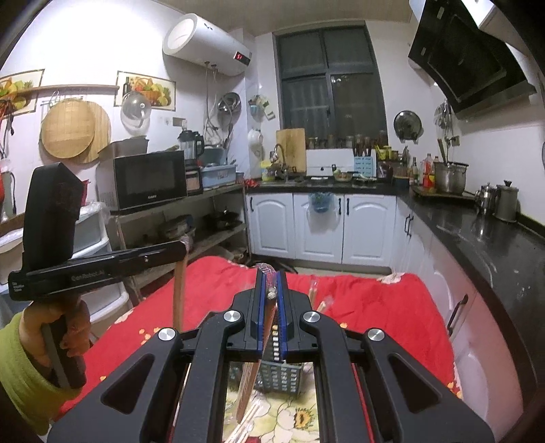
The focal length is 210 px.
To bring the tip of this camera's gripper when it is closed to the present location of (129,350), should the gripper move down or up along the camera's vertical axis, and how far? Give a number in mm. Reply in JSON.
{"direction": "down", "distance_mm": 259}

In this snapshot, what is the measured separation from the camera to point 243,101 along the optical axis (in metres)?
1.87

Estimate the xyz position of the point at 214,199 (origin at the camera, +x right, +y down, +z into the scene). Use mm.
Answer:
(-551, -236, 1972)

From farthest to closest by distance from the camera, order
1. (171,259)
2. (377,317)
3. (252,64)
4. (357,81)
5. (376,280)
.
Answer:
(252,64) → (357,81) → (376,280) → (377,317) → (171,259)

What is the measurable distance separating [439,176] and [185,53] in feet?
6.57

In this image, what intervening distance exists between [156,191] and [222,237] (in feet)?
2.31

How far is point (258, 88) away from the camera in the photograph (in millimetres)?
2031

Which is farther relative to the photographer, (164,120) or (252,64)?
(252,64)

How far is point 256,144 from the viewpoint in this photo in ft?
6.80

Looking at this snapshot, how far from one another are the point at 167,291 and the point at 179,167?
68.6 centimetres

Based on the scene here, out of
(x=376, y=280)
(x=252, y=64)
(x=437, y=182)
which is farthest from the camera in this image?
(x=252, y=64)

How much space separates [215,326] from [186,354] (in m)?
0.02

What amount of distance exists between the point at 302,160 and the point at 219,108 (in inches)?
39.80

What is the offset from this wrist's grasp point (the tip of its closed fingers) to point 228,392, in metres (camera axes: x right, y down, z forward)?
(-0.074, 0.256, 0.141)

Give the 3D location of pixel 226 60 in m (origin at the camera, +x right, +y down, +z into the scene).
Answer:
(-0.402, -1.480, 1.448)

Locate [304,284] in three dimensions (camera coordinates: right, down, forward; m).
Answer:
(0.100, 0.180, 0.595)

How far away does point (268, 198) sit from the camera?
1763 mm

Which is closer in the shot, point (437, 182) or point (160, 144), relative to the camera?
point (437, 182)

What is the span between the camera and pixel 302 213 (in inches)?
66.10

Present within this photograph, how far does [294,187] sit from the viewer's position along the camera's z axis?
1.65 m

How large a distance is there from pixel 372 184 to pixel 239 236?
4.154 ft

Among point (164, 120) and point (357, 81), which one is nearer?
point (164, 120)

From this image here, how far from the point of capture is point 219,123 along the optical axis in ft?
6.29

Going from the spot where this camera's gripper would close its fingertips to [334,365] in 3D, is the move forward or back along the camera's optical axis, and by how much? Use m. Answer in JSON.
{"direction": "back", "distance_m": 0.076}

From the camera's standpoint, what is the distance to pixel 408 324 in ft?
1.17

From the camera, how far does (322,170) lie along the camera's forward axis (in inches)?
80.72

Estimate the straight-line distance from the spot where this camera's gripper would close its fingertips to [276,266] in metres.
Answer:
1.77
